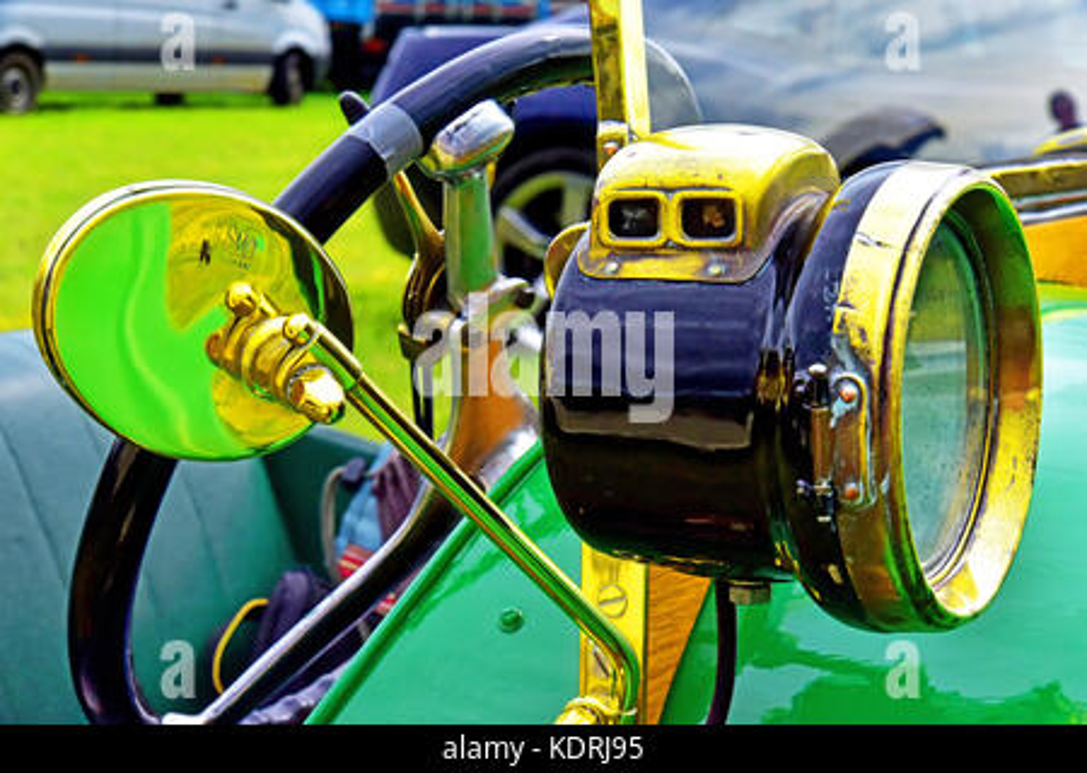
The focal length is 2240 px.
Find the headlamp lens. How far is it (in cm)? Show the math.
Pixel: (943, 399)
Endpoints: (938, 571), (950, 223)
Size in the image = √((950 - 938)² + (571 - 223)²) = 348 px
Physical size ≈ 14.1 cm
Distance = focal length × physical size / size in the image = 2240 × 14.1 / 348 = 90.8 cm
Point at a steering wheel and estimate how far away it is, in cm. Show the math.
Pixel: (155, 472)
Endpoints: (102, 723), (522, 32)
Size in the image = √((522 - 102)² + (723 - 32)²) = 809 px
Physical size ≈ 37.8 cm
Distance = focal length × physical size / size in the image = 2240 × 37.8 / 809 = 104.7 cm
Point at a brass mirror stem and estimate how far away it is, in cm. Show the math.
Pixel: (416, 450)
Endpoints: (228, 295), (638, 672)
Size in the image = √((638 - 228)² + (672 - 295)²) = 557 px
Physical size ≈ 21.9 cm
Distance = focal length × physical size / size in the image = 2240 × 21.9 / 557 = 88.1 cm
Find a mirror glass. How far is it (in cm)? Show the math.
Pixel: (170, 312)
Endpoints: (37, 332), (346, 293)
Size in the image = √((346 - 37)² + (332 - 293)²) = 311 px
Physical size ≈ 11.3 cm
Distance = focal length × physical size / size in the image = 2240 × 11.3 / 311 = 81.4 cm
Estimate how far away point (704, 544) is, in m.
0.845
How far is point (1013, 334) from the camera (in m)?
0.932
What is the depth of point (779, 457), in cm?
81.0
